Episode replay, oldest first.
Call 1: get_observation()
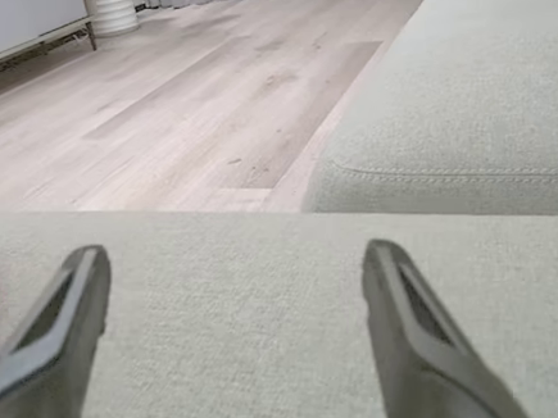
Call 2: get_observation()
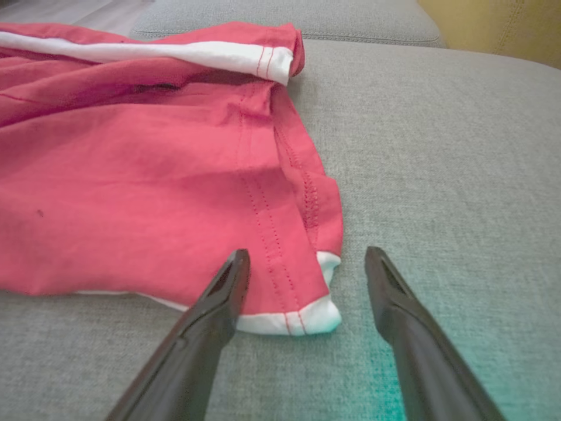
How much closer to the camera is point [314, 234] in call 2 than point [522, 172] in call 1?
0.39 m
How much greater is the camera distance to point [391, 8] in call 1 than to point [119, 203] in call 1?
1.42 m
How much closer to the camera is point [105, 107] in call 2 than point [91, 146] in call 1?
1.60 m
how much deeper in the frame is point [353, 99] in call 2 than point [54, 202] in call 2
0.08 m
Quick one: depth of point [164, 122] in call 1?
1.85 m
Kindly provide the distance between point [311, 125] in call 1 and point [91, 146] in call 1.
0.62 m
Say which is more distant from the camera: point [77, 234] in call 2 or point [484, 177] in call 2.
Point [484, 177] in call 2
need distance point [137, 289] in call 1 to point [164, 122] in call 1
1.56 m
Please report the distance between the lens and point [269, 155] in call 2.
0.13 m
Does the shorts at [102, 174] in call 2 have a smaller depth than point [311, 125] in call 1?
Yes
